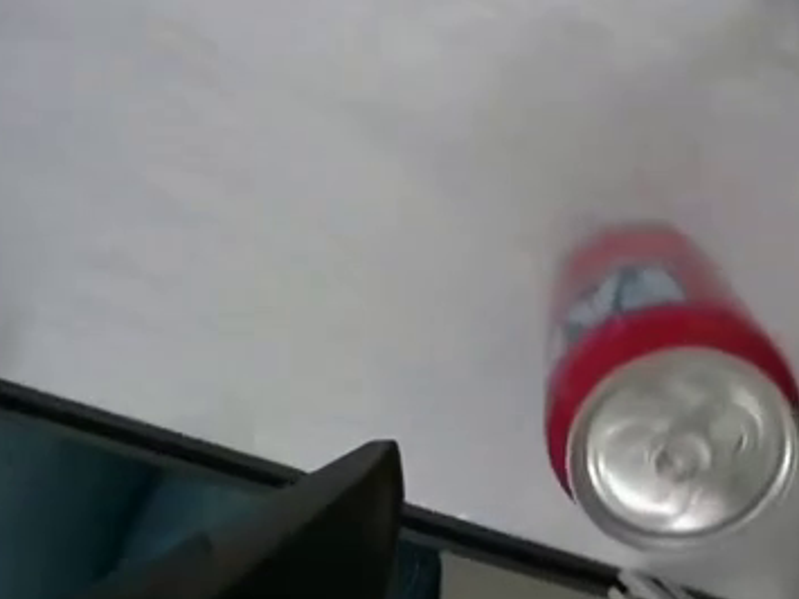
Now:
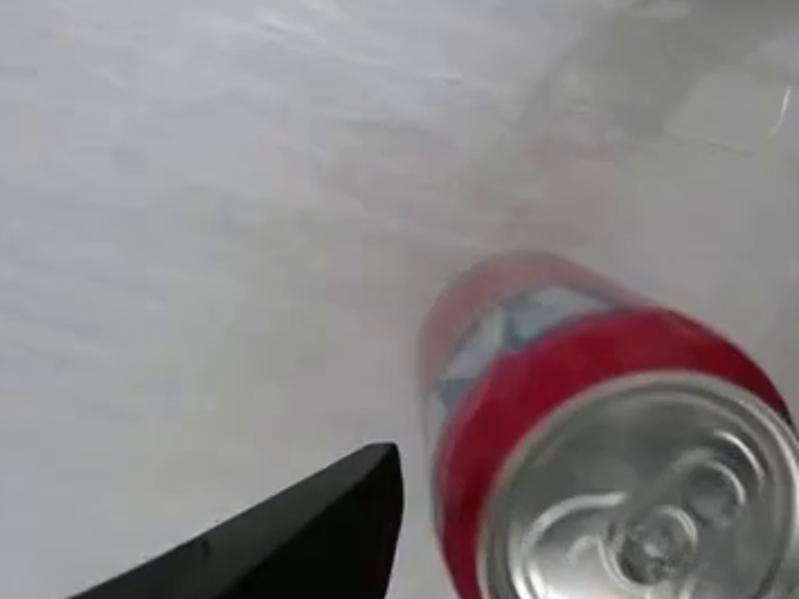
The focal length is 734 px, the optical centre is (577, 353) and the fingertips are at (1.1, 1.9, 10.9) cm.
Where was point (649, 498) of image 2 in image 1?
[684, 430]
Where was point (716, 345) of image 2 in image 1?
[756, 341]
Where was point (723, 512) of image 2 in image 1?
[733, 450]
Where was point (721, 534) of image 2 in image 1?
[728, 464]
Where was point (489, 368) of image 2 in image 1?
[597, 323]
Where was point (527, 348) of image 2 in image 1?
[625, 316]
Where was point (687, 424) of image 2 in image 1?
[720, 389]
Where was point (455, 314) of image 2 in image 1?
[585, 265]
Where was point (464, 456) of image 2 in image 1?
[569, 379]
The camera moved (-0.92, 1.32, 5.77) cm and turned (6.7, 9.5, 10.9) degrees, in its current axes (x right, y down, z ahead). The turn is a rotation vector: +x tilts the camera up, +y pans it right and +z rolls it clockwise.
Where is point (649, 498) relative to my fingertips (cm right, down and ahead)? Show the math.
Same point in image 1: (684, 430)
Lens distortion: small
Corrected for the turn = (684, 430) rotated by (-6.7, -9.5, -10.9) degrees = (584, 506)
Parallax in x = 584 - 649 = -65 px
Pixels from centre = 584 - 577 = 7 px
Depth = (focal length * move right - pixels from centre * move ahead) / parallax = (734 * (-0.92) - 7 * 5.77) / (-65) = (-675.28 - 40.39) / (-65) = -715.67 / (-65) = 11.0 cm
Right of the camera = (x - centre x) * depth / focal length = (649 - 577) * 11.0 / 734 = 1.1 cm
Down from the camera = (y - centre y) * depth / focal length = (498 - 353) * 11.0 / 734 = 2.2 cm
From the fingertips = (right, down, depth) - fingertips = (1.1, 2.2, 11.0) - (1.1, 1.9, 10.9) = (0.0, 0.3, 0.1) cm
Between the fingers? yes
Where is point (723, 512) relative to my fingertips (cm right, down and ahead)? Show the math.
Same point in image 1: (733, 450)
Lens distortion: small
Corrected for the turn = (733, 450) rotated by (-6.7, -9.5, -10.9) degrees = (635, 515)
Parallax in x = 635 - 723 = -88 px
Pixels from centre = 635 - 577 = 58 px
Depth = (focal length * move right - pixels from centre * move ahead) / parallax = (734 * (-0.92) - 58 * 5.77) / (-88) = (-675.28 - 334.66) / (-88) = -1009.94 / (-88) = 11.5 cm
Right of the camera = (x - centre x) * depth / focal length = (723 - 577) * 11.5 / 734 = 2.3 cm
Down from the camera = (y - centre y) * depth / focal length = (512 - 353) * 11.5 / 734 = 2.5 cm
From the fingertips = (right, down, depth) - fingertips = (2.3, 2.5, 11.5) - (1.1, 1.9, 10.9) = (1.2, 0.6, 0.6) cm
Between the fingers? yes
